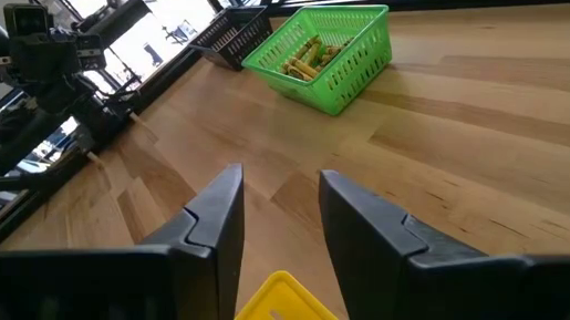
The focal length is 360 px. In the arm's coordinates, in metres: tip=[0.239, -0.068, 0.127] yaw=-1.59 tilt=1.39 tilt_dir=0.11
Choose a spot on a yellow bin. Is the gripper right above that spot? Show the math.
Yellow bin: pixel (283, 301)
Where the gripper would land: below the picture
Offset right in the picture ≈ -0.055 m
Offset up in the picture ≈ 0.022 m
Picture right, in the arm's axes = (cos(yaw), sin(yaw)) = (cos(-1.59), sin(-1.59)) = (-0.019, -1.000)
Picture up, in the arm's axes = (-sin(yaw), cos(yaw)) = (1.000, -0.019)
Move = offset right * picture right + offset up * picture up = -0.055 * (-0.019, -1.000) + 0.022 * (1.000, -0.019) = (0.023, 0.055) m
New position = tip + move = (0.239, -0.068) + (0.023, 0.055) = (0.262, -0.013) m
Length of the move = sqrt(0.023^2 + 0.055^2) = 0.060 m
Lined up (within 0.02 m)? 0.060 >= 0.02, so no
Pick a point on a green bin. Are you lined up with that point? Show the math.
Green bin: pixel (340, 22)
Where the gripper would land: below the picture
Offset right in the picture ≈ 0.038 m
Offset up in the picture ≈ 0.319 m
Picture right, in the arm's axes = (cos(yaw), sin(yaw)) = (cos(-1.59), sin(-1.59)) = (-0.019, -1.000)
Picture up, in the arm's axes = (-sin(yaw), cos(yaw)) = (1.000, -0.019)
Move = offset right * picture right + offset up * picture up = 0.038 * (-0.019, -1.000) + 0.319 * (1.000, -0.019) = (0.318, -0.044) m
New position = tip + move = (0.239, -0.068) + (0.318, -0.044) = (0.557, -0.112) m
Length of the move = sqrt(0.318^2 + (-0.044)^2) = 0.321 m
Lined up (within 0.02 m)? 0.321 >= 0.02, so no
